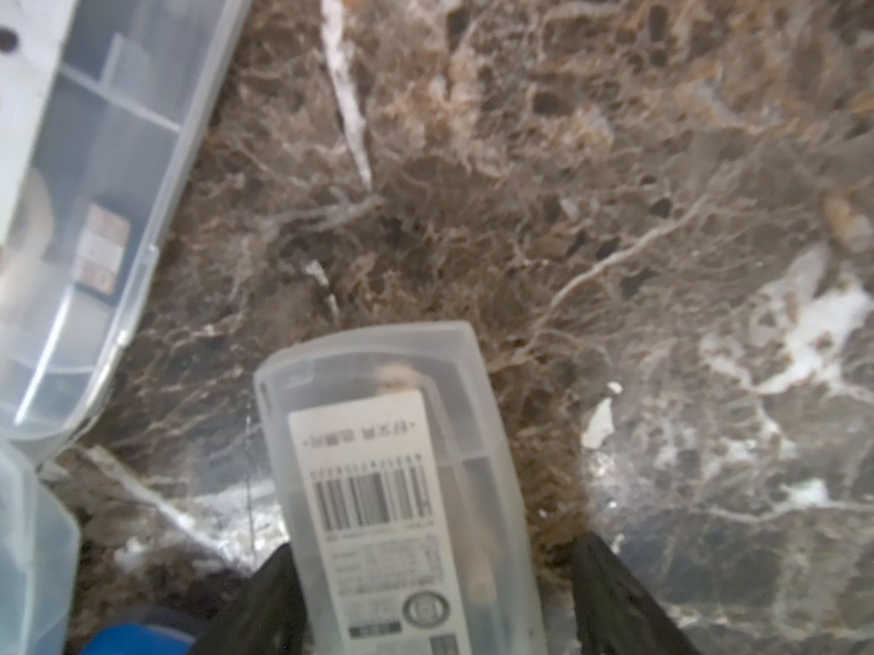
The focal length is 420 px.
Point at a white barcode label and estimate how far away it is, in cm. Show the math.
Location: (365, 455)
Edge pixels: (323, 568), (451, 543)
Size in pixels = sqrt((451 - 323)^2 + (568 - 543)^2) = 130 px
Actual size: about 2.4 cm
Depth = focal length * actual size / size in pixels = 420 * 2.4 / 130 = 7.8 cm
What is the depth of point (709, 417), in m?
0.090
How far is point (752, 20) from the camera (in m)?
0.077
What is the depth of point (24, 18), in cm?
6.4
